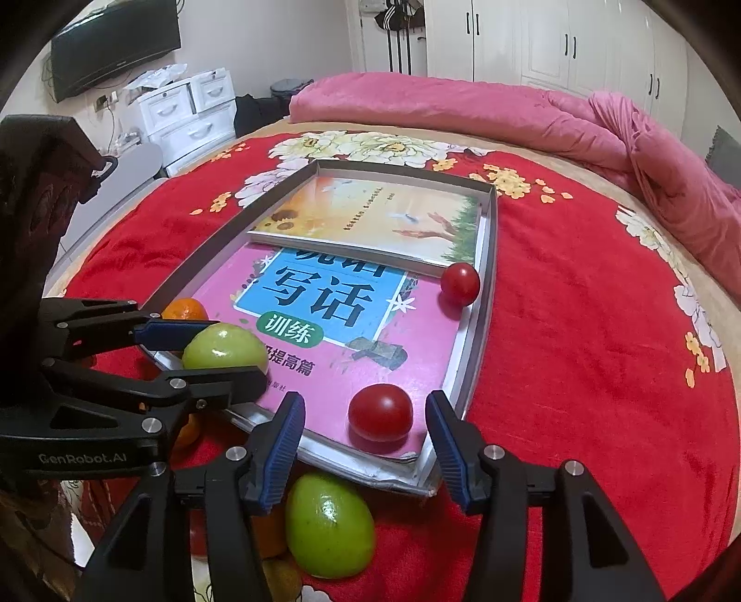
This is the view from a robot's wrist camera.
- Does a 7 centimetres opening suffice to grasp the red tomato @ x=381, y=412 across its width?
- yes
